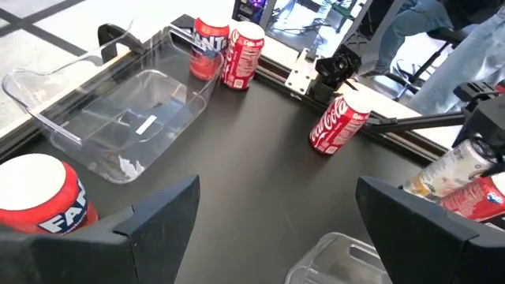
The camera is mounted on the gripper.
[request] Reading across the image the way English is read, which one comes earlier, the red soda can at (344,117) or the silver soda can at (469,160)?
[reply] the red soda can
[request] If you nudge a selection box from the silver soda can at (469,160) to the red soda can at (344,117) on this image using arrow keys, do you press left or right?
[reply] left
